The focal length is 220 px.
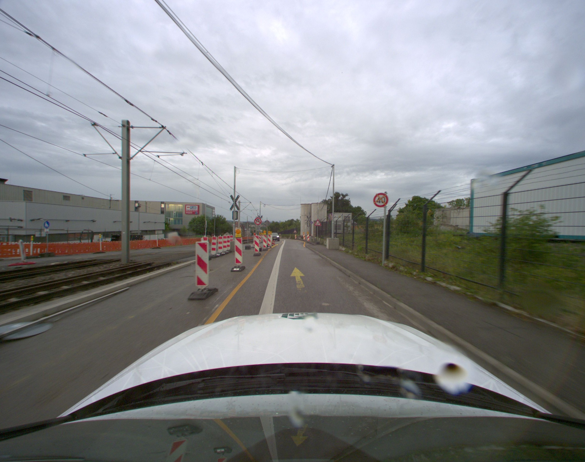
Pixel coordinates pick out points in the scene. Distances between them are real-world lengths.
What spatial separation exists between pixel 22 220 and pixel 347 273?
44.9 meters

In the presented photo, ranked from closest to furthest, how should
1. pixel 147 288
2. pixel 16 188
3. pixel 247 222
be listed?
1. pixel 147 288
2. pixel 247 222
3. pixel 16 188

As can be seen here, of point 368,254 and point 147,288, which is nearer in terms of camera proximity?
point 147,288

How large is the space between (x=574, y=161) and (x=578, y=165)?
0.68 ft

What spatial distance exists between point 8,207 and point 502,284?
166 feet

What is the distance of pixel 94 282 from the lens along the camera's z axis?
6983 mm

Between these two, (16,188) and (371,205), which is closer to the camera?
(371,205)

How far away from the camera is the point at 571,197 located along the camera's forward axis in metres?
7.19

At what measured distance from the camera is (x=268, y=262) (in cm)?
1082

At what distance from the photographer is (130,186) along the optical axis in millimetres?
11926

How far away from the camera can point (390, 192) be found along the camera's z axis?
8.64 metres

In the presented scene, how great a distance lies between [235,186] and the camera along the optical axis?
692 inches

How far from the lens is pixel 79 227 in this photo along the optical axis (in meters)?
37.5

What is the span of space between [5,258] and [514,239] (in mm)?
28067

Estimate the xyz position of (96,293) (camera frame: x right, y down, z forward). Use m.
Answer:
(-4.65, 1.46, 5.09)

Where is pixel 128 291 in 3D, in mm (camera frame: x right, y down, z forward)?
(-4310, 1549, 5601)

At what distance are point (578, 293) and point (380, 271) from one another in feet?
13.8

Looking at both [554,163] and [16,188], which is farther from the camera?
[16,188]

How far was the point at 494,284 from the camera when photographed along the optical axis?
426cm

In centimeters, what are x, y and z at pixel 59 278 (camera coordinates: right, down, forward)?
(-796, 162, 736)

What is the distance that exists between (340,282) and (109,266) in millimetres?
10847

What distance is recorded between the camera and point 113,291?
555 centimetres

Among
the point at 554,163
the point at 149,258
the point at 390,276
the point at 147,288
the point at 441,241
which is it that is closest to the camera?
the point at 147,288
